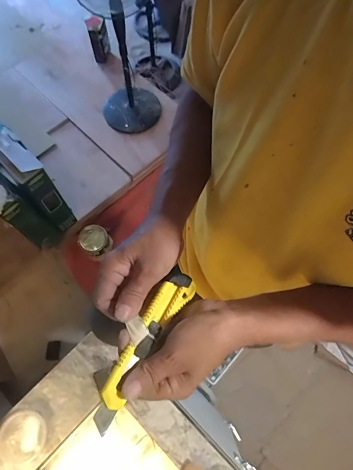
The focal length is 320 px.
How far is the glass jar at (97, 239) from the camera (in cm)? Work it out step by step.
Edge pixels: (85, 226), (105, 254)
Actual size parallel to the image plane: about 20.3 cm
Apparent size = sqrt((105 - 85)^2 + (254 - 226)^2) = 34 px
Distance from the camera = focal length * actual size / apparent size = 320 * 20.3 / 34 = 191.1 cm
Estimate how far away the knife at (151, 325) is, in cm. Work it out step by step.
Edge pixels: (186, 275), (93, 421)
Actual size parallel to the image plane: about 17.0 cm
Apparent size = sqrt((186 - 93)^2 + (421 - 275)^2) = 173 px
Distance from the camera = focal length * actual size / apparent size = 320 * 17.0 / 173 = 31.4 cm
